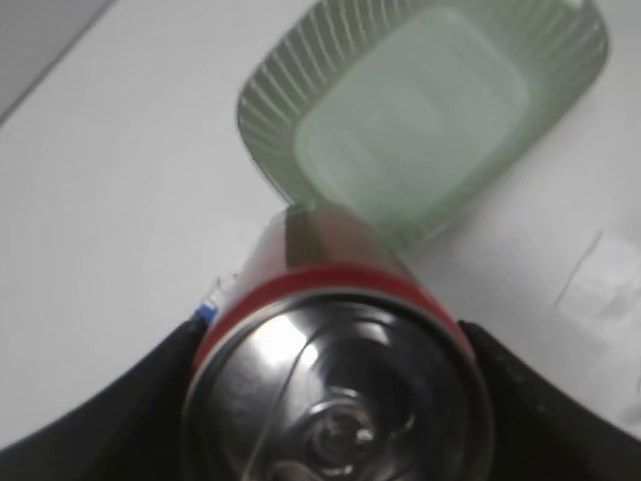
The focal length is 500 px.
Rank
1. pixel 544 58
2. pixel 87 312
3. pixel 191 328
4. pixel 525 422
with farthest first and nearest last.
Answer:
pixel 87 312, pixel 544 58, pixel 191 328, pixel 525 422

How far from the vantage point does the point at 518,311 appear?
0.377m

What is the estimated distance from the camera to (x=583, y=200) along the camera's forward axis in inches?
14.95

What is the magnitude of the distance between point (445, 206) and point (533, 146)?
0.263ft

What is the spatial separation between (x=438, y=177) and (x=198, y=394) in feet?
1.083

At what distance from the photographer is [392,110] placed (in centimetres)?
39.5

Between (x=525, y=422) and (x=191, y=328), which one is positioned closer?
(x=525, y=422)

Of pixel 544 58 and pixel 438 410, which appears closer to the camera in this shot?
pixel 438 410

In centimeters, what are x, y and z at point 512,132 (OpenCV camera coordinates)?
(14.7, -8.3, 38.4)

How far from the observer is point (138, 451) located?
79 millimetres

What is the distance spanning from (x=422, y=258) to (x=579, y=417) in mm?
310

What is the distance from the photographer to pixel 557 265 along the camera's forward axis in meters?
0.377

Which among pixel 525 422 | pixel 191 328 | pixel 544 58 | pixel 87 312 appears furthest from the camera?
pixel 87 312

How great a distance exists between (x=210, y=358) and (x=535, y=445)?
0.053m

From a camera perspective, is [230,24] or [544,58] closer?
[544,58]

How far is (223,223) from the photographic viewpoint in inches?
15.85

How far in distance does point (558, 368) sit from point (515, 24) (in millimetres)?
251

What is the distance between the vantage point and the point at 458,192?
15.20 inches

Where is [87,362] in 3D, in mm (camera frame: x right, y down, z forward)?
(-186, 97, 406)

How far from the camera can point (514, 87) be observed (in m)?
0.379

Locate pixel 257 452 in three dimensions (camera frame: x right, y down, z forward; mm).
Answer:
(-11, 36, 88)

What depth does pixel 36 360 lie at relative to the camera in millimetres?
412

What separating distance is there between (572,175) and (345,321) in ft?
1.163
